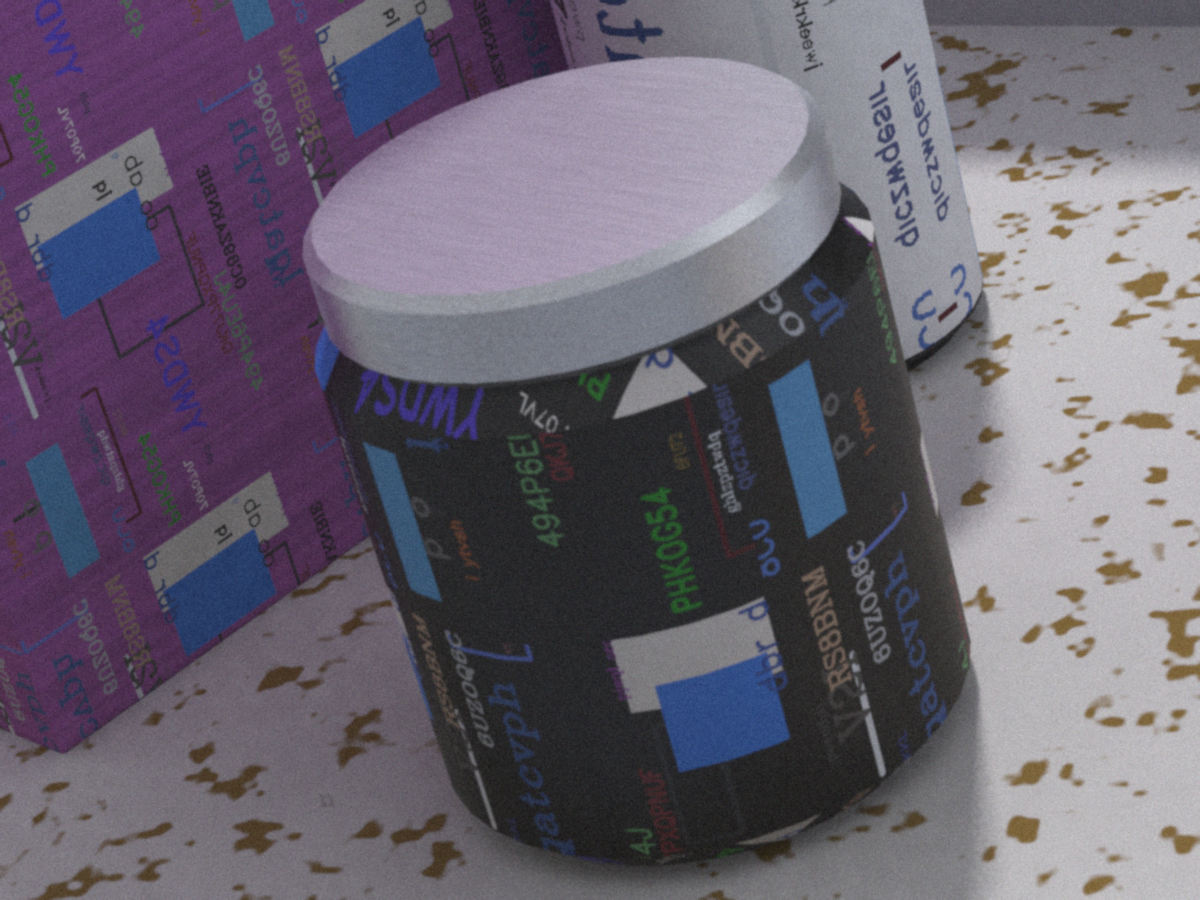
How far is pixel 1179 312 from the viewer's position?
0.622m

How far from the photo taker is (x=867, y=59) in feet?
1.962

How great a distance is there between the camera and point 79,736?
1.919 ft

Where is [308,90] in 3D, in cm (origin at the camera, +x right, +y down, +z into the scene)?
(-5.1, -6.3, 59.5)

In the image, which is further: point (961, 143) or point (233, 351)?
point (961, 143)

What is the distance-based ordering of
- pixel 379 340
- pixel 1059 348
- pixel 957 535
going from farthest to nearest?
pixel 1059 348 → pixel 957 535 → pixel 379 340

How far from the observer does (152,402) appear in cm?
58.3

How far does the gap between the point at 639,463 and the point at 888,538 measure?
0.155ft

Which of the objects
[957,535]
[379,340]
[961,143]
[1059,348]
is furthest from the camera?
[961,143]

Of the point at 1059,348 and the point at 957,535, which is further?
the point at 1059,348

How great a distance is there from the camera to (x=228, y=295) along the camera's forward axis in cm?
59.1

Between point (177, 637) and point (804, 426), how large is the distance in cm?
16.1

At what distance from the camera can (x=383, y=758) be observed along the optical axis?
558 millimetres

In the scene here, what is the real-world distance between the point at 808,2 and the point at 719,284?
0.133m

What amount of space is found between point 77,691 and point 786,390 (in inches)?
6.55

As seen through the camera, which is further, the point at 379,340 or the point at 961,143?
the point at 961,143

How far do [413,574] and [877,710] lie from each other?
0.072m

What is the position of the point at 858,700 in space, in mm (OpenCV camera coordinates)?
(38, 37, 499)

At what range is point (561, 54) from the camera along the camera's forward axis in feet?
2.089

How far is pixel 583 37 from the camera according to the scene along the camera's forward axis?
60.3 centimetres

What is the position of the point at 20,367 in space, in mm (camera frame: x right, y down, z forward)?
(-97, -14, 562)

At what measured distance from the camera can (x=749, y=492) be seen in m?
0.477

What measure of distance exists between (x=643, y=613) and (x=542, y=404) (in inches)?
1.38
